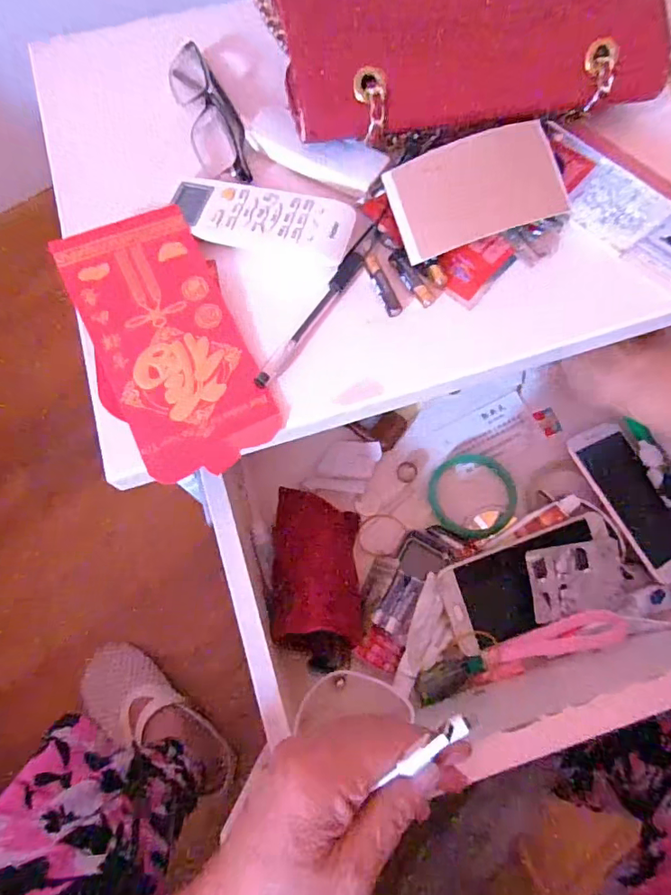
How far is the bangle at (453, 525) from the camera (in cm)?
44.4
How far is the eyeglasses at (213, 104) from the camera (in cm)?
37.1
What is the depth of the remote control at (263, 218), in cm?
33.3
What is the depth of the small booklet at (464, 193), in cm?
33.3
